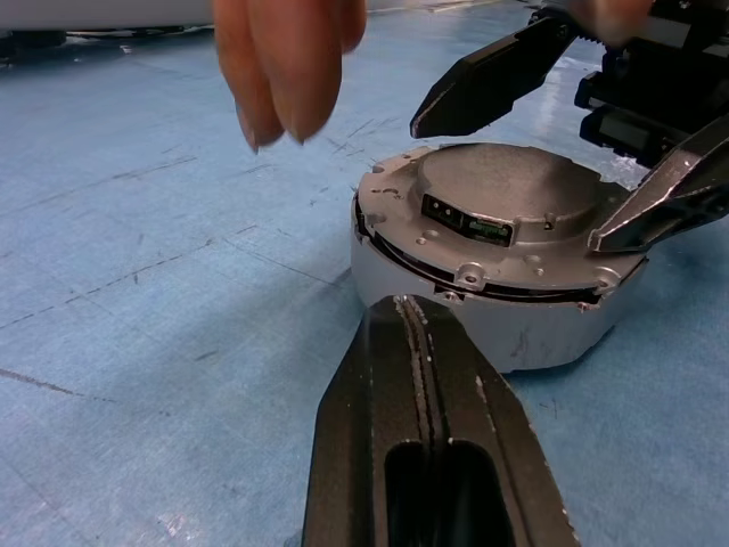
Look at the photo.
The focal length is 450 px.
real distance point (458, 125) to point (246, 393) - 123 millimeters
point (458, 125) depth value - 172 millimeters
measured depth of point (246, 393) - 124 millimeters
